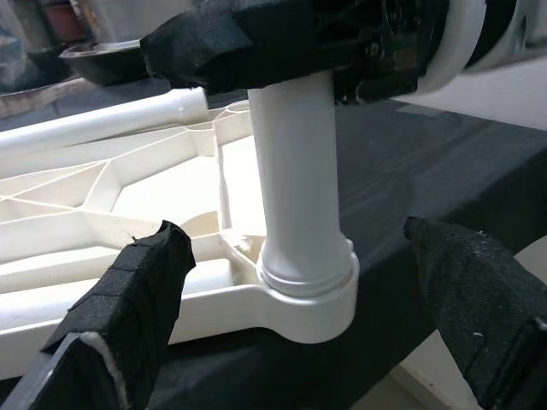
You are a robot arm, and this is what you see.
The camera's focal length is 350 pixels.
### Kindly provide the distance between the spot at (395,165) and the spot at (189,395). (in millimetres) Format: JSON
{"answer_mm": 276}

### Work out how far the spot at (420,385) is from the camera's viewpoint. (in millimetres) Format: JSON
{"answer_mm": 768}

### What's the range from the camera to the spot at (192,386)? (in millimetres) Format: JSON
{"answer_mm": 181}

### distance from camera to the spot at (508,295)? (in millimetres) Format: JSON
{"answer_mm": 65}

### i need the depth for the spot at (189,395)
(in millimetres) Format: JSON
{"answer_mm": 179}

### Estimate the camera's range to the spot at (314,381). (in millimetres) Format: JSON
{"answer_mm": 216}

### Tell me the distance from the camera to the spot at (27,91). (in millimetres) Format: JSON
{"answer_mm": 923}

